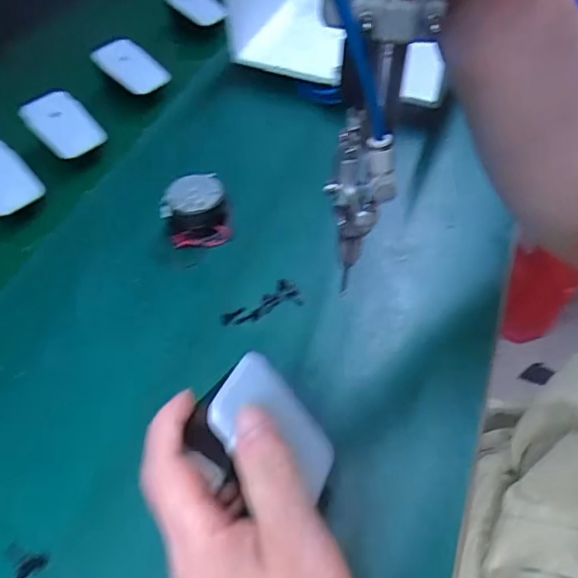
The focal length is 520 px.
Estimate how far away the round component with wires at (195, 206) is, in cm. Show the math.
Edge pixels: (195, 173), (195, 247)
Physical size ≈ 5.9 cm
Apparent size = 247 - 173 = 74 px
Distance from the camera = focal length · physical size / apparent size = 520 · 5.9 / 74 = 41.5 cm
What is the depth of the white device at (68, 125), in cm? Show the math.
Edge pixels: (38, 97), (87, 153)
Physical size ≈ 6.9 cm
Apparent size = √((87 - 38)² + (153 - 97)²) = 74 px
Distance from the camera = focal length · physical size / apparent size = 520 · 6.9 / 74 = 48.5 cm
